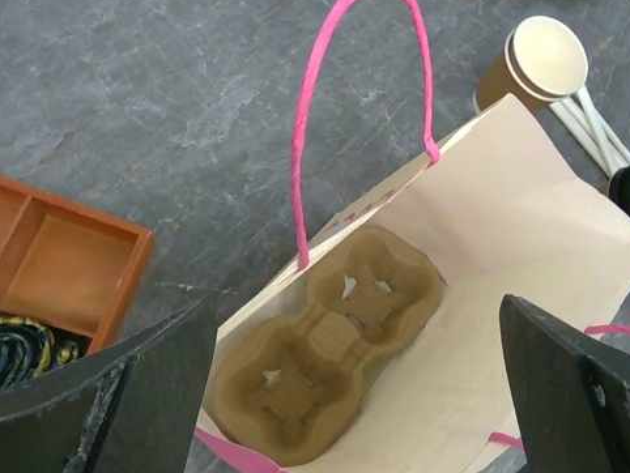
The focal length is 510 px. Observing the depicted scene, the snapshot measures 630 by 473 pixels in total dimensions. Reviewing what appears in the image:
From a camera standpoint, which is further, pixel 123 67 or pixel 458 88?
pixel 458 88

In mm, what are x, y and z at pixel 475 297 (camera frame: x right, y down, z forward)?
(125, 47, 388)

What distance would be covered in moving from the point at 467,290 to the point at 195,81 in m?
0.325

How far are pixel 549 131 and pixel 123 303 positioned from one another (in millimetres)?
508

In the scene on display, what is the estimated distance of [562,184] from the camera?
259 millimetres

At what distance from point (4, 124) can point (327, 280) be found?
30.6 centimetres

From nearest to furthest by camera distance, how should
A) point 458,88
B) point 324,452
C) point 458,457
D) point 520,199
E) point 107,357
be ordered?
point 107,357
point 458,457
point 520,199
point 324,452
point 458,88

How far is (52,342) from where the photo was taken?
0.373 m

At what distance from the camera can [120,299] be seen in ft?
1.306

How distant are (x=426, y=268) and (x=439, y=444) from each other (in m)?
0.210

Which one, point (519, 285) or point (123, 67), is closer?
point (519, 285)

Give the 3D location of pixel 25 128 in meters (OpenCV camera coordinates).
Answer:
(-0.248, -0.093, 0.463)

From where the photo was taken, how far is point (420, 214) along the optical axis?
400mm

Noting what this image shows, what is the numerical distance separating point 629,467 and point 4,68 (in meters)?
0.542

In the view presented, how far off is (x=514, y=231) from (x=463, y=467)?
16.2 centimetres

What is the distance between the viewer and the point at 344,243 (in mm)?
462

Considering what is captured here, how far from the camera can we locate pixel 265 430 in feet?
1.304

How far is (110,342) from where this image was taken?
419 millimetres

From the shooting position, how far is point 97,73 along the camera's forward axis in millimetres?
491

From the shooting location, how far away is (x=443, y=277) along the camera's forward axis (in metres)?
0.444

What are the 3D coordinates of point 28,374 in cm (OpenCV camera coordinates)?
(-19.4, 9.4, 36.3)

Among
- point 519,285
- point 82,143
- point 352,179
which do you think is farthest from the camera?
point 352,179

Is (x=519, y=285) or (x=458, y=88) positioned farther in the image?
(x=458, y=88)
